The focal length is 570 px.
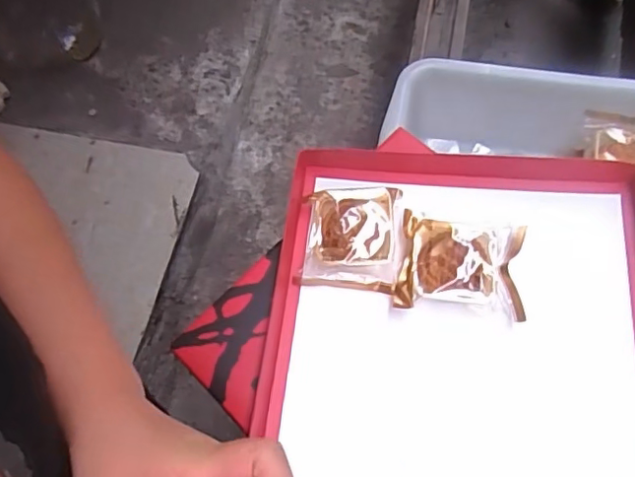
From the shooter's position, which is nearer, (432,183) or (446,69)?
(432,183)

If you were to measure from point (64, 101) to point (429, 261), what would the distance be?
3.547 feet

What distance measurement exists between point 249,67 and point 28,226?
3.806 feet

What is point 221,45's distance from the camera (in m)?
1.353

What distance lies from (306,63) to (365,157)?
0.976 metres

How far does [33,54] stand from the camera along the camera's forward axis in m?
1.362

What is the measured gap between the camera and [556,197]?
1.977 feet

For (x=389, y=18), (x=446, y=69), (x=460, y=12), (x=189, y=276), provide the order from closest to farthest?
(x=446, y=69) → (x=460, y=12) → (x=189, y=276) → (x=389, y=18)

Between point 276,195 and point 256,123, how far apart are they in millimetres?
206

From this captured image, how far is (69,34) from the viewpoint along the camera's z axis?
1.378 m

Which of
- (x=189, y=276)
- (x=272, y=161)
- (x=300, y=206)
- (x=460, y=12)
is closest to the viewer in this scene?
(x=300, y=206)

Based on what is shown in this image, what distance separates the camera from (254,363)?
576 millimetres

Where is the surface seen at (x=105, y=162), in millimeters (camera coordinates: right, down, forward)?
(-446, -161, 1204)

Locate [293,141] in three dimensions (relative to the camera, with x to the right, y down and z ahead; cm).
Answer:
(-5.8, -23.9, 141.2)

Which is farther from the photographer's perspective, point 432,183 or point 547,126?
point 547,126

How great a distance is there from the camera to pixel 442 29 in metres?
1.001

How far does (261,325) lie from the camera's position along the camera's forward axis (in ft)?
1.889

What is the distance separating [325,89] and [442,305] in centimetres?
102.6

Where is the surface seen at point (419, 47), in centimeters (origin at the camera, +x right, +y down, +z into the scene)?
(15.6, -29.1, 87.3)

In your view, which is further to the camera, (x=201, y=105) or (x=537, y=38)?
(x=537, y=38)

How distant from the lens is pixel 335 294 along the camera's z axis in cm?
58.0

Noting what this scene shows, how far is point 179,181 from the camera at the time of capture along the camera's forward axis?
1.164 m

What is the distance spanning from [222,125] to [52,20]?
0.477 meters
